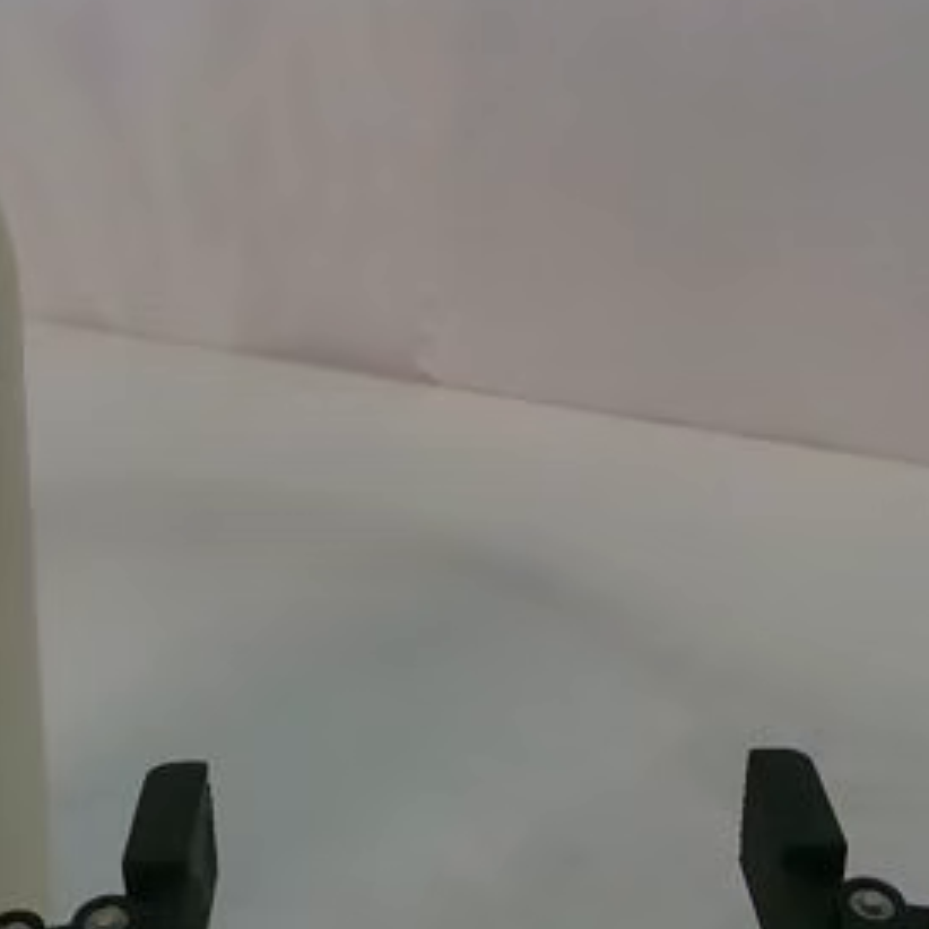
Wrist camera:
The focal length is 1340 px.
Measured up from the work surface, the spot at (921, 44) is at 16.2cm.
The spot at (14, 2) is 14.7cm above the work surface.
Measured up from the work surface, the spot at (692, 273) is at 6.6cm.
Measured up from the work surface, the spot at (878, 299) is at 6.7cm.
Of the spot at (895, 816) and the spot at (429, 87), the spot at (895, 816) is lower.
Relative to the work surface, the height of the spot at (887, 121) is 13.4cm.
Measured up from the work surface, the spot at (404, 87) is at 12.8cm.
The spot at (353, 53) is 13.9cm above the work surface.
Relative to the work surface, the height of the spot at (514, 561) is 0.0cm.
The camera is 22.6cm above the work surface.
